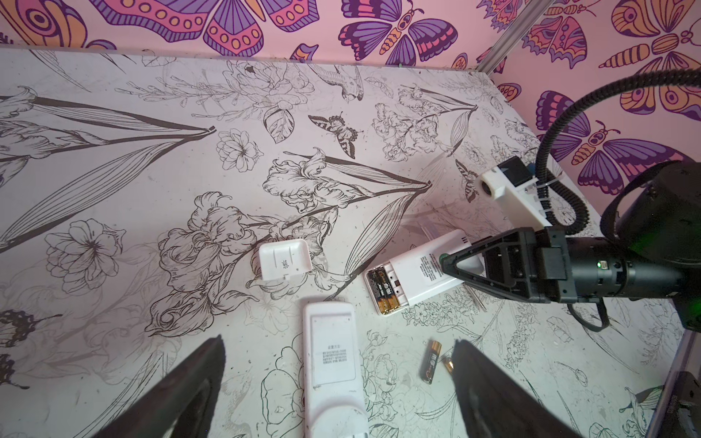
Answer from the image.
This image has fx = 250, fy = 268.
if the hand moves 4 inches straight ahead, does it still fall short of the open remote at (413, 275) Yes.
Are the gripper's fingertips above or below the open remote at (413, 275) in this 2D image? Below.
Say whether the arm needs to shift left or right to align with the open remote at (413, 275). Right.
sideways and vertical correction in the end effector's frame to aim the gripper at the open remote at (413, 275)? 3.7 inches right, 4.1 inches down.
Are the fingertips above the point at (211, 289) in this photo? No.
